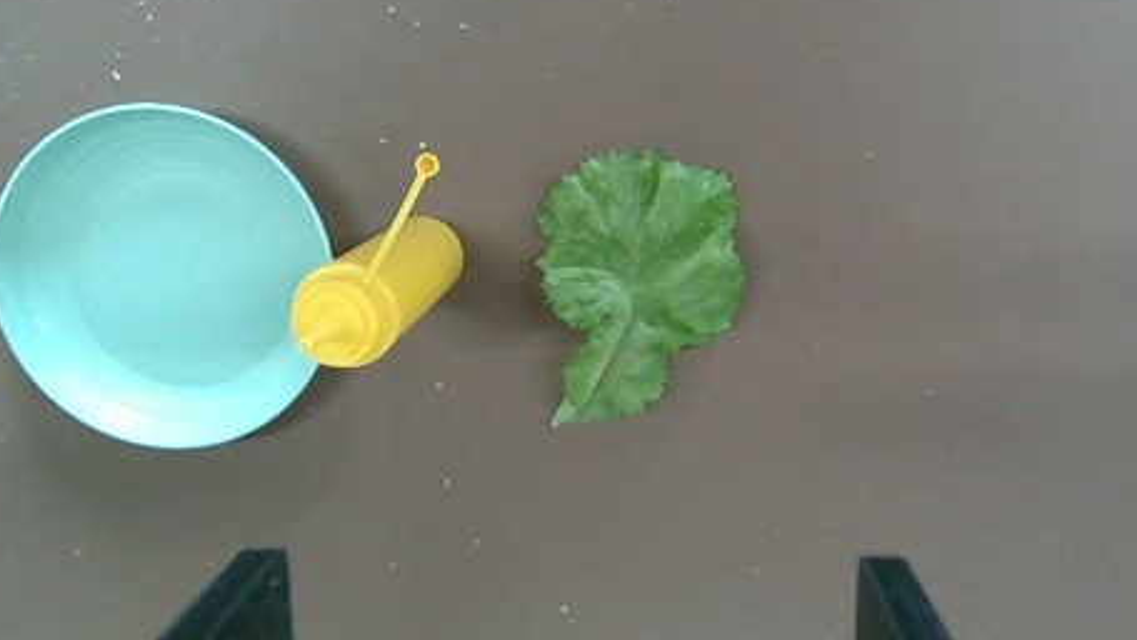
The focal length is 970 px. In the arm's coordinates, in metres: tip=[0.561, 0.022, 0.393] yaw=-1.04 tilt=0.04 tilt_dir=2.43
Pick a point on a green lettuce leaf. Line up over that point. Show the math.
Green lettuce leaf: pixel (643, 271)
Where the gripper would land: (645, 245)
Error right in the image: about -0.001 m
Error up in the image: about -0.014 m
Image right, in the arm's axes = (cos(yaw), sin(yaw)) = (cos(-1.04), sin(-1.04)) = (0.506, -0.862)
Image up, in the arm's axes = (-sin(yaw), cos(yaw)) = (0.862, 0.506)
Move = error right * image right + error up * image up = -0.001 * (0.506, -0.862) + (-0.014) * (0.862, 0.506) = (-0.013, -0.006) m
New position = tip + move = (0.561, 0.022) + (-0.013, -0.006) = (0.548, 0.016) m
Distance to move = sqrt((-0.013)^2 + (-0.006)^2) = 0.014 m
Lined up before the move (within 0.02 m)? 0.014 < 0.02, so yes
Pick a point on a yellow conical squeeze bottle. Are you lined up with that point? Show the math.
Yellow conical squeeze bottle: pixel (358, 303)
Where the gripper would land: (645, 245)
Error right in the image: about -0.118 m
Error up in the image: about -0.003 m
Image right, in the arm's axes = (cos(yaw), sin(yaw)) = (cos(-1.04), sin(-1.04)) = (0.506, -0.862)
Image up, in the arm's axes = (-sin(yaw), cos(yaw)) = (0.862, 0.506)
Move = error right * image right + error up * image up = -0.118 * (0.506, -0.862) + (-0.003) * (0.862, 0.506) = (-0.062, 0.100) m
New position = tip + move = (0.561, 0.022) + (-0.062, 0.100) = (0.499, 0.122) m
Distance to move = sqrt((-0.062)^2 + 0.100^2) = 0.118 m
Lined up (within 0.02 m)? 0.118 >= 0.02, so no
